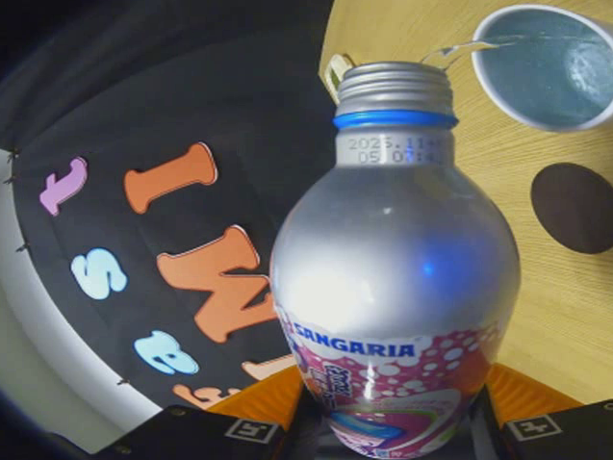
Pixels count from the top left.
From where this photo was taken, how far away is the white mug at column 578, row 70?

That's 104 millimetres.

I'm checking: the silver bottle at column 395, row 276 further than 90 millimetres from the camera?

No.

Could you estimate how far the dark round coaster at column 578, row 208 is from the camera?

The camera is 156 millimetres from the dark round coaster at column 578, row 208.

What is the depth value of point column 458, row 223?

Its depth is about 64 millimetres.

